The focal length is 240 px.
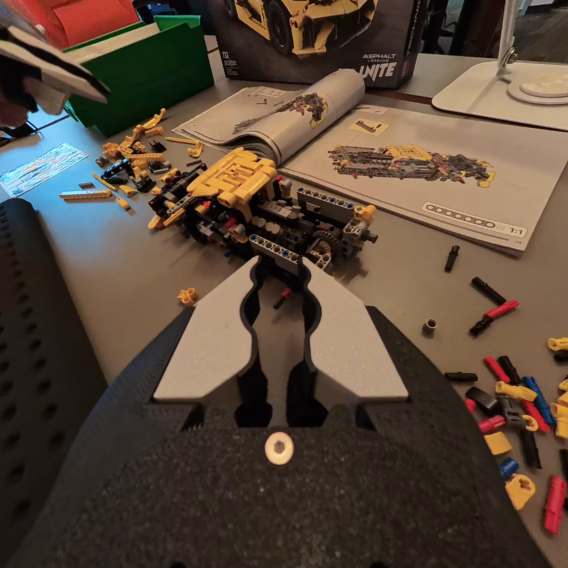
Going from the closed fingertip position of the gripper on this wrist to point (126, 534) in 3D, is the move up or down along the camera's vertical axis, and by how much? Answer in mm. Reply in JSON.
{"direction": "down", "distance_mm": 56}

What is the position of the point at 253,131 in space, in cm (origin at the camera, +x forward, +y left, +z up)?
(29.5, 3.8, 18.8)

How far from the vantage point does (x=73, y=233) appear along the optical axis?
0.30m

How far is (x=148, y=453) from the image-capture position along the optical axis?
0.05 meters

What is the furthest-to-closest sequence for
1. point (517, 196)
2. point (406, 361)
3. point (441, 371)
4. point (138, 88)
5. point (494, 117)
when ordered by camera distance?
point (138, 88) > point (494, 117) > point (517, 196) > point (441, 371) > point (406, 361)

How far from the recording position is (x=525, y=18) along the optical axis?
2163 mm

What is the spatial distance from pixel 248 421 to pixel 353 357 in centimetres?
11.3

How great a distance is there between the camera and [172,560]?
0.04 m

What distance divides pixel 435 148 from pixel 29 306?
1.459 feet

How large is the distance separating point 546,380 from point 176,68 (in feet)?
2.26

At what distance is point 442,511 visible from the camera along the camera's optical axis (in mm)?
41

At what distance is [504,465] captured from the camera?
0.393 ft

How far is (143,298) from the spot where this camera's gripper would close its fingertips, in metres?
0.15

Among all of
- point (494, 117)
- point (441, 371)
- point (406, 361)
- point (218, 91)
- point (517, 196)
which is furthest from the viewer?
point (218, 91)

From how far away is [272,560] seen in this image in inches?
1.45

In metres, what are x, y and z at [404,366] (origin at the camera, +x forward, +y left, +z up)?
(0.071, -0.036, -0.025)

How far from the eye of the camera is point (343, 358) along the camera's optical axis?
0.241 feet

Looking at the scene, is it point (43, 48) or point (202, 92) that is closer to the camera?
point (43, 48)

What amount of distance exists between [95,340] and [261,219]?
17.7 centimetres

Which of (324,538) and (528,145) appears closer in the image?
(324,538)

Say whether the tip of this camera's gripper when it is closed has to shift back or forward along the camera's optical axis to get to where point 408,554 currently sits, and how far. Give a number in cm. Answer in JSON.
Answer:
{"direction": "back", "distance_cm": 11.5}

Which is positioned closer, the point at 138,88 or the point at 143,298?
the point at 143,298

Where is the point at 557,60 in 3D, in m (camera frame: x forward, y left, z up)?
(1.670, -1.916, 1.566)

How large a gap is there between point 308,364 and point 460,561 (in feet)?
0.15

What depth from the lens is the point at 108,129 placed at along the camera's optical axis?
0.45m

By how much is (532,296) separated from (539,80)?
337 mm

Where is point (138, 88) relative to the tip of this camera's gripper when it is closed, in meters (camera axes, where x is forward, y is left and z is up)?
(0.295, 0.273, 0.353)
